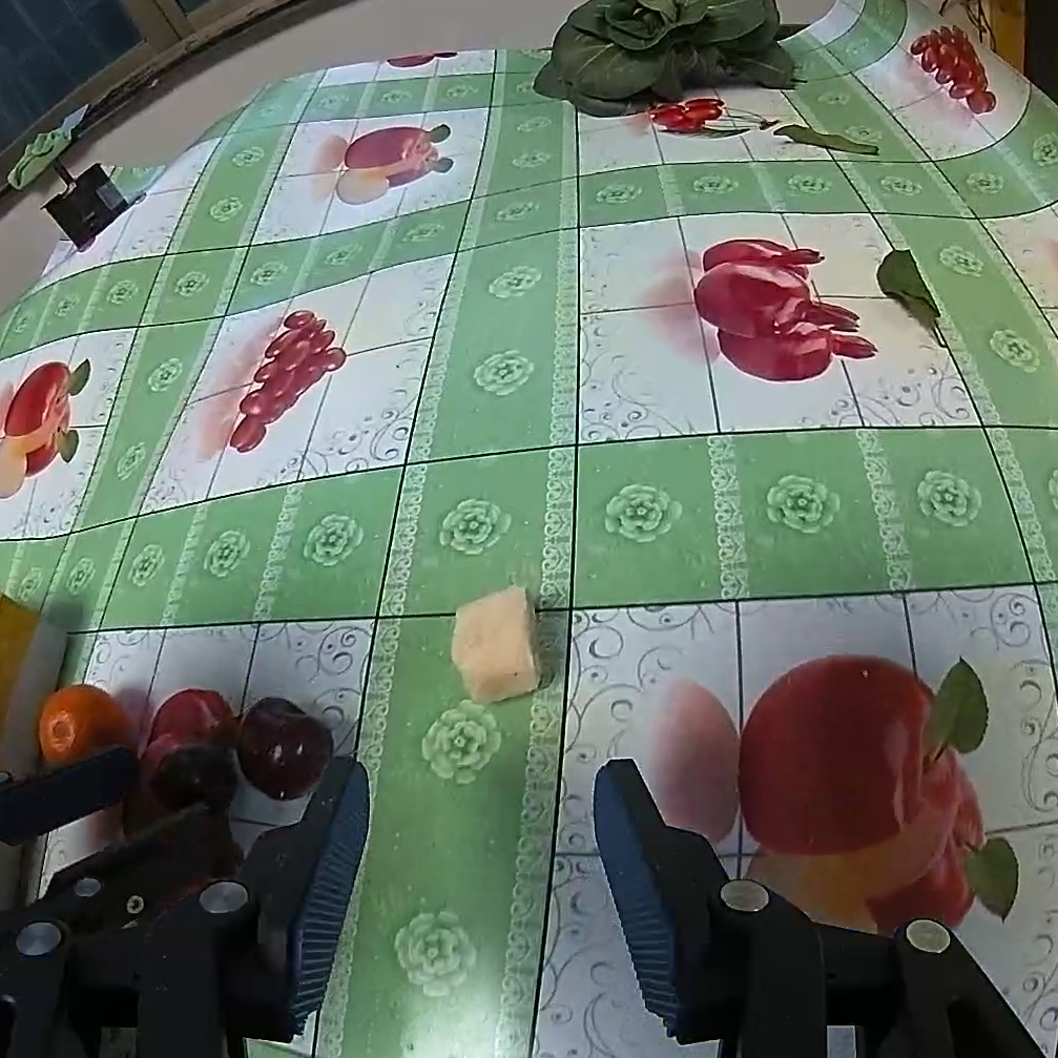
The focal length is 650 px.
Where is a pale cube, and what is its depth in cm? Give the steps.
Position in the image: (497, 644)
Endpoints: (488, 593), (501, 701)
Size in the image = √((501 - 488)² + (701 - 593)²) = 109 px
Real size ≈ 2.7 cm
Depth = focal length · real size / size in the image = 650 · 2.7 / 109 = 16.1 cm
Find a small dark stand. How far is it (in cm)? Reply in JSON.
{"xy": [90, 201], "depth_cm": 37.9}
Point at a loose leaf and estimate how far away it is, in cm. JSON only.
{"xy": [910, 290], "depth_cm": 18.9}
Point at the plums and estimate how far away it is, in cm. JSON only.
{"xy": [285, 747], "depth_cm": 16.7}
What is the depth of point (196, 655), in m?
0.221
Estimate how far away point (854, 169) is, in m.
0.232
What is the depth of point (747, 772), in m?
0.147
